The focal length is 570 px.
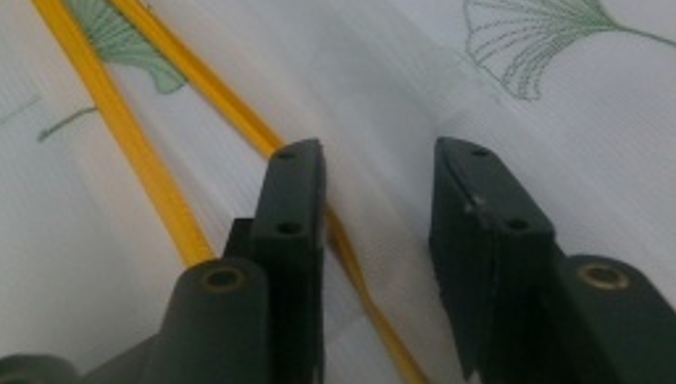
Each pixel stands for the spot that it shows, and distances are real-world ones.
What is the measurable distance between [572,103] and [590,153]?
0.012m

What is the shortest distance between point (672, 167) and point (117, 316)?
4.21 inches

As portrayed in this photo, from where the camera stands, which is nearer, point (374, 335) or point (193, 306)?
point (193, 306)

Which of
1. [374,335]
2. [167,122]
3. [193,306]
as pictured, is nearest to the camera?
[193,306]

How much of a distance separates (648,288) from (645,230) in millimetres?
49

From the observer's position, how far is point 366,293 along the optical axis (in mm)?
91

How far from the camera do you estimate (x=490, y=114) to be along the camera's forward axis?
0.397 ft

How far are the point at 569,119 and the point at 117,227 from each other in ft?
0.301

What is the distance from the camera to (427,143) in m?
0.119

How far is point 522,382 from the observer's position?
2.98 inches

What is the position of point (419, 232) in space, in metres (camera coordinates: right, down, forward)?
(0.013, 0.006, 0.093)

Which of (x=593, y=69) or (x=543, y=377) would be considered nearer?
(x=543, y=377)

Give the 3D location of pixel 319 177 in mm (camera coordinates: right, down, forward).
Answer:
(-3, -2, 90)

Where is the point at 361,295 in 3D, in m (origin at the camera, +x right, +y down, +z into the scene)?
(0.004, 0.016, 0.091)

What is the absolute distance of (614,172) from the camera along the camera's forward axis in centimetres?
11.4

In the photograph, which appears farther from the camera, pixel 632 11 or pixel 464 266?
pixel 632 11

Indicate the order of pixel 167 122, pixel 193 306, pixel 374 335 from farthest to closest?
pixel 167 122, pixel 374 335, pixel 193 306

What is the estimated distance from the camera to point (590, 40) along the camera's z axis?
129 millimetres

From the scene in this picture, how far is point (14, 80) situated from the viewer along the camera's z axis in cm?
12.8

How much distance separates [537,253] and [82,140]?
9.5cm

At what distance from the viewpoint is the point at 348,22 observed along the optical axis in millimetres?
132

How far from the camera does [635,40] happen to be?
0.129 metres

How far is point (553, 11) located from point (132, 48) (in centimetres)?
10.0
